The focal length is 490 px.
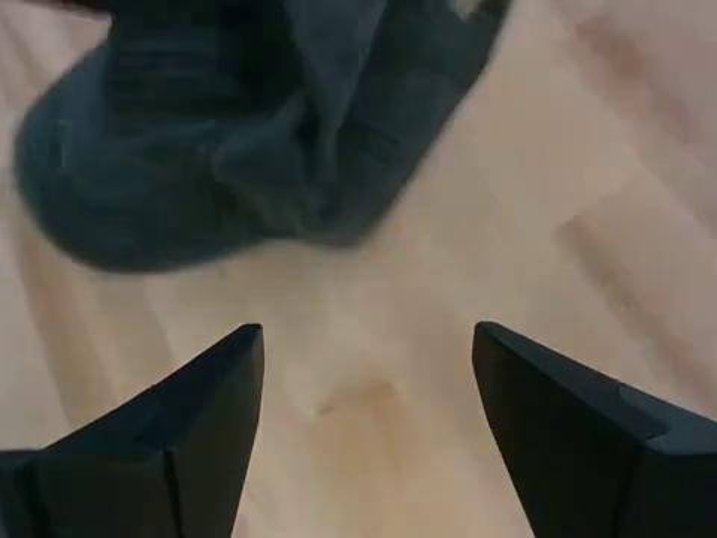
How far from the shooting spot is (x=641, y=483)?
6.1 cm

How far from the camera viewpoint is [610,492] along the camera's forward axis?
6.7 centimetres

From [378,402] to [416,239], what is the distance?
7.1 centimetres

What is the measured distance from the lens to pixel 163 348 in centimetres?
24.5

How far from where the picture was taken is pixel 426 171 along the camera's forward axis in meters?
0.214

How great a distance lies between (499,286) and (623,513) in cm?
13.7

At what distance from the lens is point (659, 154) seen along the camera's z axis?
18.6 centimetres

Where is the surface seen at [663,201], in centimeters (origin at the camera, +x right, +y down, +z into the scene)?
(11.2, -2.5, 18.3)

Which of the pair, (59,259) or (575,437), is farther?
(59,259)

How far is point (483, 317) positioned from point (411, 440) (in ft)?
0.190

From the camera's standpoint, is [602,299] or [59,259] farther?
[59,259]

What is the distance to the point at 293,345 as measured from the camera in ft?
0.729

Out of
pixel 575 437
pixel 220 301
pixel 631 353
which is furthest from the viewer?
pixel 220 301

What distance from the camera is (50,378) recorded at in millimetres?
266

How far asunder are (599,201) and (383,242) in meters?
0.087

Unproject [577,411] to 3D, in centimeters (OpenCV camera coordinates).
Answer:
(3.2, 2.1, 7.3)

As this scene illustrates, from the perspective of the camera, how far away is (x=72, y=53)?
0.976 feet
